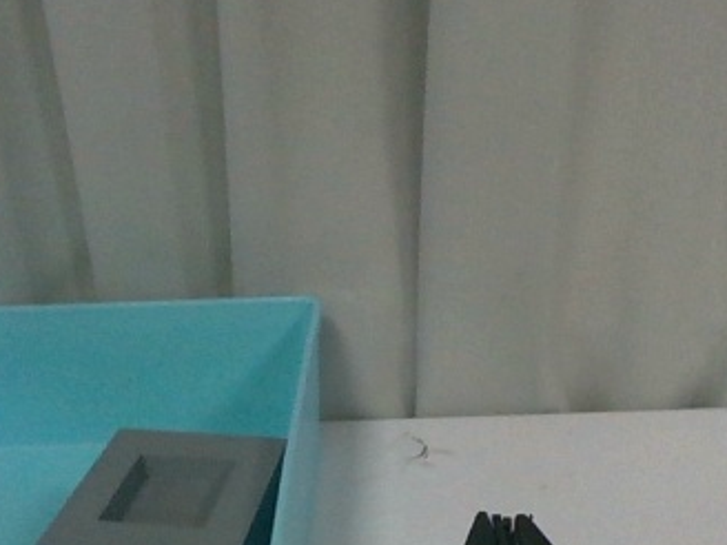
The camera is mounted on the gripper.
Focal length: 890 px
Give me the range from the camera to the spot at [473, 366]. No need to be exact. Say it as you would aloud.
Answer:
Fifty-seven centimetres
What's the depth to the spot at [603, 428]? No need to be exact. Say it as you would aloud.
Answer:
Fifty-seven centimetres
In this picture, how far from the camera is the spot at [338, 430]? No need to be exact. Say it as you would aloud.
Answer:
Fifty-eight centimetres
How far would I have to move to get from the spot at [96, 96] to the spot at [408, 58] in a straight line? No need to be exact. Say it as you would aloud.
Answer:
Seventeen centimetres
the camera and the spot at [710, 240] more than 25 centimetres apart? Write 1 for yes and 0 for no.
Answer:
1
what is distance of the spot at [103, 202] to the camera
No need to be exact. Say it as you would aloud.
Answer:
Fifty-two centimetres
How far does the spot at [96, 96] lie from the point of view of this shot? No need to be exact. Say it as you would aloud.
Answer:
Forty-nine centimetres
